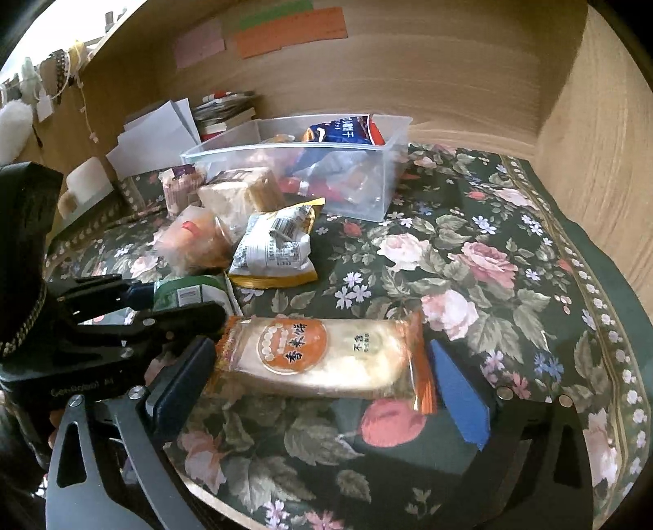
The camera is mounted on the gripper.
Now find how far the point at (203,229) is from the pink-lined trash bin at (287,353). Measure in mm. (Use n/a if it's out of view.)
n/a
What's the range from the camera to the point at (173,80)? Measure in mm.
382
